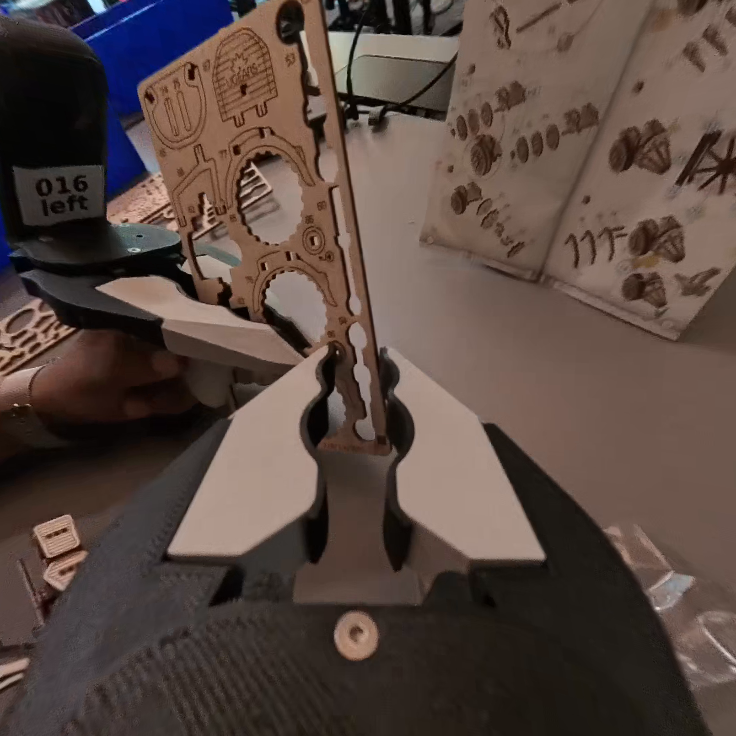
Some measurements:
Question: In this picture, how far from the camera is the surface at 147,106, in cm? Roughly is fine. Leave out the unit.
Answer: 16

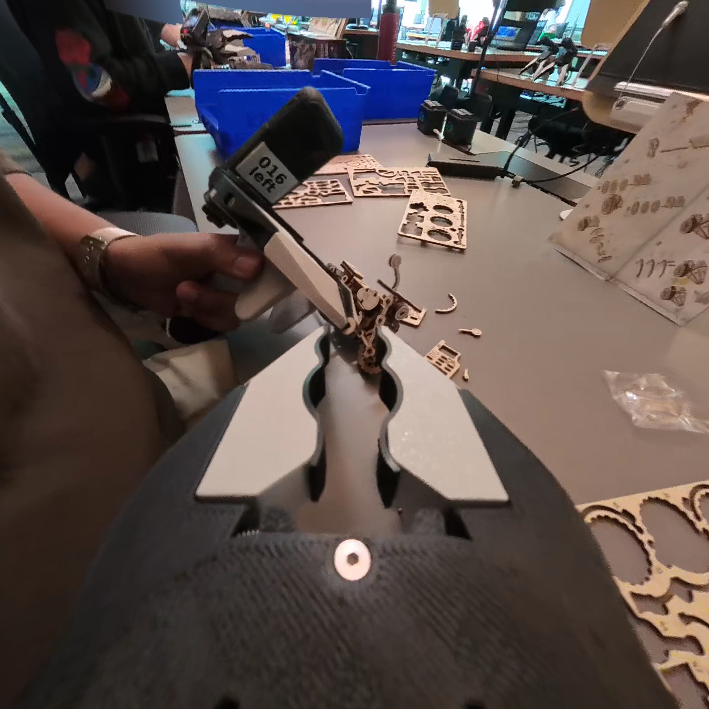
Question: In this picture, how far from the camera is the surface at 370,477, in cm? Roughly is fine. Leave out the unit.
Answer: 19

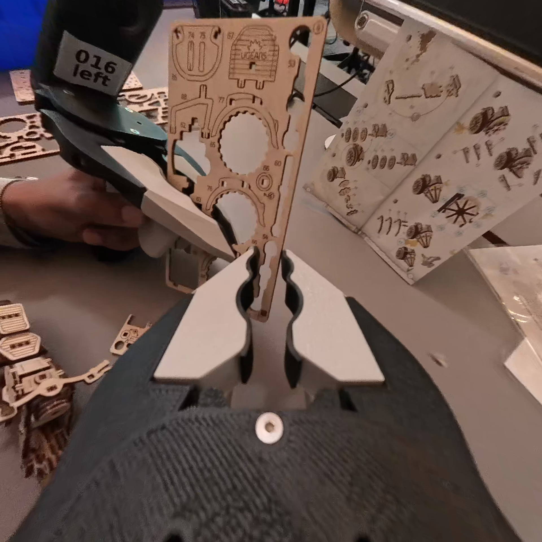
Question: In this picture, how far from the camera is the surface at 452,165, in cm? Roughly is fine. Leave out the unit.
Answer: 21

